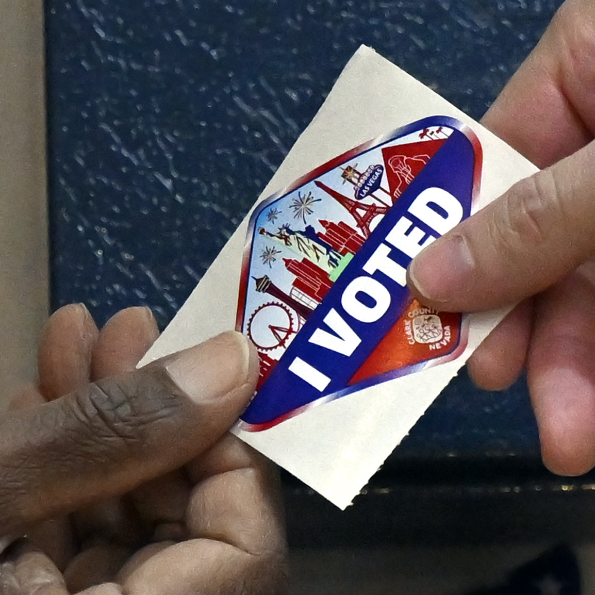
the "i voted" sticker distance from viewpoint (mm) = 400
the white sticker backing paper camera distance (mm) = 400
camera-to-spot at pixel x=131, y=66 distance (mm) = 437
depth at the spot at pixel x=392, y=374 (mm) = 396
camera depth of the spot at pixel x=179, y=229 (mm) = 432
